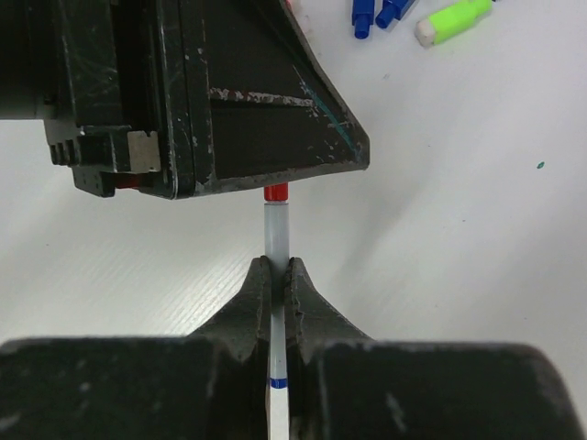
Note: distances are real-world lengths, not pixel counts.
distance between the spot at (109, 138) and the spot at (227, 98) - 3.6 cm
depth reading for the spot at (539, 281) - 20.2 cm
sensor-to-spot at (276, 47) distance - 11.9 cm
